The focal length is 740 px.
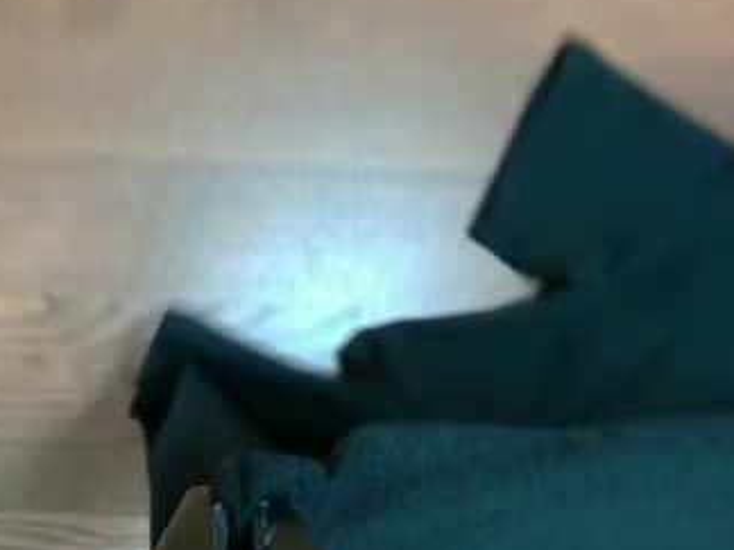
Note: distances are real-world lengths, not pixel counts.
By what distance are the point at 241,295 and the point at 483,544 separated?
190mm

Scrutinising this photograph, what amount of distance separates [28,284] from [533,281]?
0.311 metres

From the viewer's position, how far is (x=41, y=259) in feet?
1.352

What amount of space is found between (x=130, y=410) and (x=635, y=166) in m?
0.355

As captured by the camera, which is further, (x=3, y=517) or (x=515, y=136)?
(x=515, y=136)

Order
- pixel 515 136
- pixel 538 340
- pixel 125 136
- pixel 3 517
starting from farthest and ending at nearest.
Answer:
pixel 515 136 → pixel 538 340 → pixel 125 136 → pixel 3 517

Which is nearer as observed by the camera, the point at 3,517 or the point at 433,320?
the point at 3,517

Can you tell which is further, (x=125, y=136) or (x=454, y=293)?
(x=454, y=293)

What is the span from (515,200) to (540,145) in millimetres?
42

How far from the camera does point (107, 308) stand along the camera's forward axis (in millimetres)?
418

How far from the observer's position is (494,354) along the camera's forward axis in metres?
0.458

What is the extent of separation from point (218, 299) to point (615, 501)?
239 mm

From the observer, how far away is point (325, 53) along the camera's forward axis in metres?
0.477

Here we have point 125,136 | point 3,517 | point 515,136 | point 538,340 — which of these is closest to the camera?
point 3,517

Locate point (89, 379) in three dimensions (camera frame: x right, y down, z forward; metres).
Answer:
(-0.161, 0.061, 0.410)

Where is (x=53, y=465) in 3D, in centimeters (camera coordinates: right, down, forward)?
(-17.8, 10.9, 39.8)

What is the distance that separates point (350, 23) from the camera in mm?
485

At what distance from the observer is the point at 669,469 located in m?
0.416

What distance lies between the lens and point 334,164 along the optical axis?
1.535 ft

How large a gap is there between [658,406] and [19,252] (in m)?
0.393

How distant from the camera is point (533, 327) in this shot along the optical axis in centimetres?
46.9

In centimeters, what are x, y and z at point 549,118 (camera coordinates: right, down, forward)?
(11.7, -10.3, 50.7)

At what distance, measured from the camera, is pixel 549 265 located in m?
0.485
